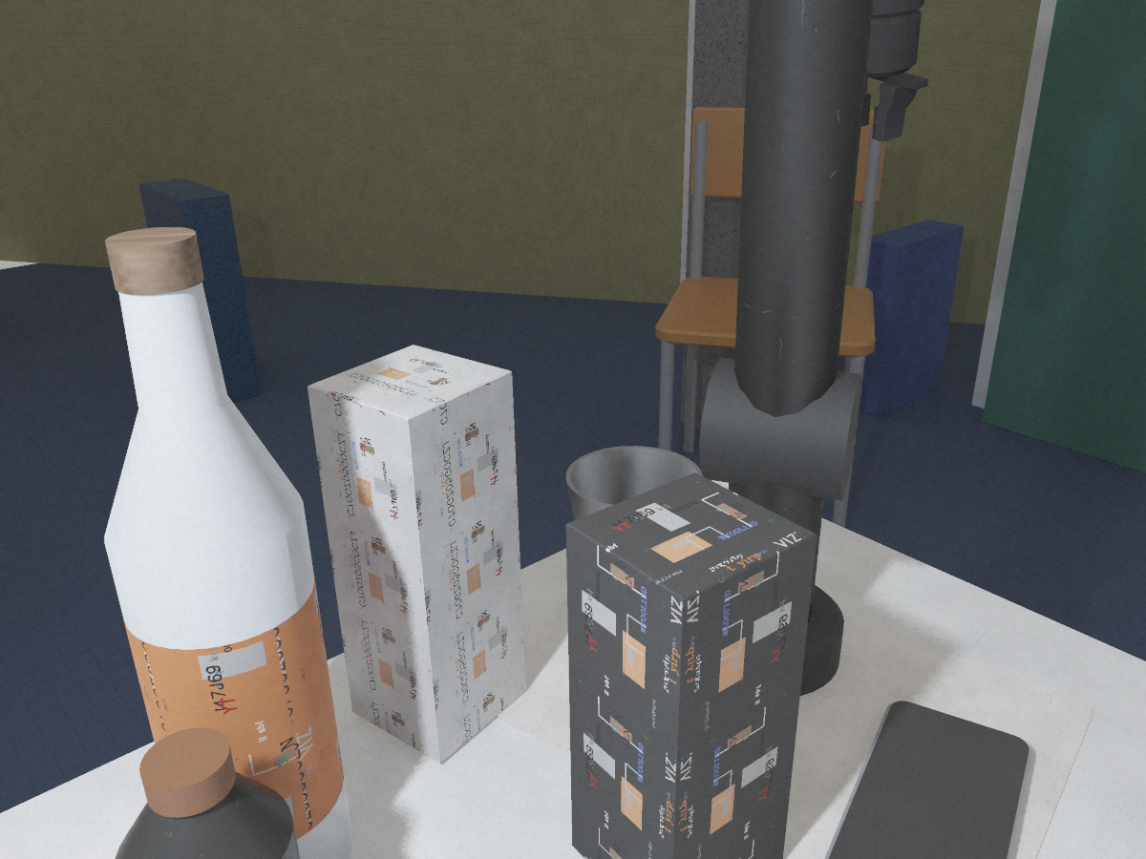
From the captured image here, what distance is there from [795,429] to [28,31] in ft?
14.502

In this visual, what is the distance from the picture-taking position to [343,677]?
1.926 feet

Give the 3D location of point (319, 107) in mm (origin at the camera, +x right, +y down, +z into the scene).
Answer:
(-974, -1238, 3712)

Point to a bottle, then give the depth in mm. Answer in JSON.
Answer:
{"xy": [217, 554], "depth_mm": 359}

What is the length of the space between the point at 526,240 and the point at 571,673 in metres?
3.400

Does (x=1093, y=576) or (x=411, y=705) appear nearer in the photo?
(x=411, y=705)

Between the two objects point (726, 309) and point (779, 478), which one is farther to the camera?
point (726, 309)

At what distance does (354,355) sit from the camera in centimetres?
319.9

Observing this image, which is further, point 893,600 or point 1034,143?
point 1034,143

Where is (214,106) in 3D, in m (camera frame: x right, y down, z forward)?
(-1.419, -1.279, 3.824)

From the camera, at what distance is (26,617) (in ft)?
6.168

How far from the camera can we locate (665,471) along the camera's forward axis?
67.4 centimetres

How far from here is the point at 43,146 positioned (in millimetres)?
4105

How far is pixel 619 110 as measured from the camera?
134.83 inches

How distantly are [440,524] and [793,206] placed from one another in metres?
0.224

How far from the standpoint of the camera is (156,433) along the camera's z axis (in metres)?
0.356

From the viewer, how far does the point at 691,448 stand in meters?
2.498

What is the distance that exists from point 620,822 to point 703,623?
12.4cm
